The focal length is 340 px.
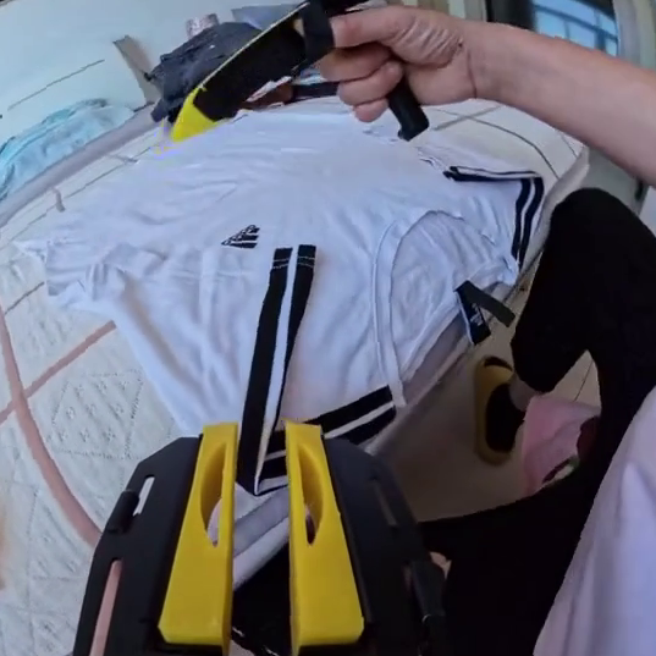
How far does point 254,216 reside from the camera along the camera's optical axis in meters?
0.335

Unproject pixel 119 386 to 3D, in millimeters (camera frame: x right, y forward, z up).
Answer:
(-146, 209, -35)

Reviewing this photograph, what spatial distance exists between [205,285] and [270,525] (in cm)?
18.8

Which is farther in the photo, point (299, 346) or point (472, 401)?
point (472, 401)

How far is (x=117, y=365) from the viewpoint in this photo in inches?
8.67

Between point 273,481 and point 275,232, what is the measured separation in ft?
0.703

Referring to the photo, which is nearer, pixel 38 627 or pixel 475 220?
pixel 38 627

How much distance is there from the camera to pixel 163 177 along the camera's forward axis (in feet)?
1.663

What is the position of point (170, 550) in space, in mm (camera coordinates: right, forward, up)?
(-34, 59, -48)

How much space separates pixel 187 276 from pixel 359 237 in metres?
0.149

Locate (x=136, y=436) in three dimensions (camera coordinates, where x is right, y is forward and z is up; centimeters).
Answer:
(-12.3, 19.0, -6.6)

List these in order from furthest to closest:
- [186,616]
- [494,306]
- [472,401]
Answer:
1. [472,401]
2. [494,306]
3. [186,616]

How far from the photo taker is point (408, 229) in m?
0.315

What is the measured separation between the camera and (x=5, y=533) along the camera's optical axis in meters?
0.133

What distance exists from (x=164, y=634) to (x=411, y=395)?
0.290m

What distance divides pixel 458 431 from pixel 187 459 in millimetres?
844

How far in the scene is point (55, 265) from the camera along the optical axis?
364 mm

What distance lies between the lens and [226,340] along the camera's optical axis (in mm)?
232

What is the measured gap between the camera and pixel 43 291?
1.056 ft

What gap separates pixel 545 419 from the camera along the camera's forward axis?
0.479m

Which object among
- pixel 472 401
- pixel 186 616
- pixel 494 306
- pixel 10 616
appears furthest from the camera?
pixel 472 401

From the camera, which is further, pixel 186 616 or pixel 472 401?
pixel 472 401

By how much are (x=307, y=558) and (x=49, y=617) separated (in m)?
0.232
